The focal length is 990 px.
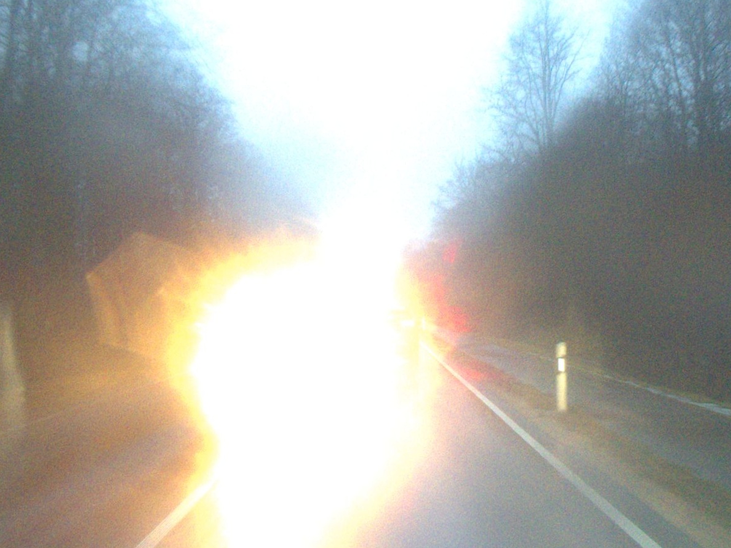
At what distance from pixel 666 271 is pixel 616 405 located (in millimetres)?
19655

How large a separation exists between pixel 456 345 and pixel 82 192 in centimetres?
1581

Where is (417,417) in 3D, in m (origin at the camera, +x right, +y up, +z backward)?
(1.30, -3.42, -24.77)

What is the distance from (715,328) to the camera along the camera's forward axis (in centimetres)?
2602

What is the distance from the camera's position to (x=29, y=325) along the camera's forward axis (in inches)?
1281

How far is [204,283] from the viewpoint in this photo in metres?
61.5

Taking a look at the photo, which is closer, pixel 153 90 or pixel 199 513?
pixel 199 513

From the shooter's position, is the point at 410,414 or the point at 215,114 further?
the point at 215,114

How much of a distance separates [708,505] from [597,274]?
39006 mm

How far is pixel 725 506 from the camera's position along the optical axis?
769 centimetres

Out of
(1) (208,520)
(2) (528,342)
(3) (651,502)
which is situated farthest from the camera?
(2) (528,342)

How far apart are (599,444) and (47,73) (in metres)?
27.0

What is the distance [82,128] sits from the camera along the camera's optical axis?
32.2m

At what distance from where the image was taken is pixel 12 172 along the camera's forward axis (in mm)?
37823

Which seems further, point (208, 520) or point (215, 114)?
point (215, 114)

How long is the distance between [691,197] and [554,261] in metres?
25.3

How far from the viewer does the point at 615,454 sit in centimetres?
1052

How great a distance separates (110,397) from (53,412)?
1909 mm

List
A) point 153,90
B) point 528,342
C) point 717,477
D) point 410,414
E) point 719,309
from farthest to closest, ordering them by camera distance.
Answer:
point 153,90 → point 719,309 → point 410,414 → point 528,342 → point 717,477

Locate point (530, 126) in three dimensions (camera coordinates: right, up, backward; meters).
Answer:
(9.05, 7.74, -54.56)

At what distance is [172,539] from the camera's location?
671cm

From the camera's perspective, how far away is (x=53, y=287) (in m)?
45.0

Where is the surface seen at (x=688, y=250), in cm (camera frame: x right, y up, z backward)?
(999, 71, -3034)
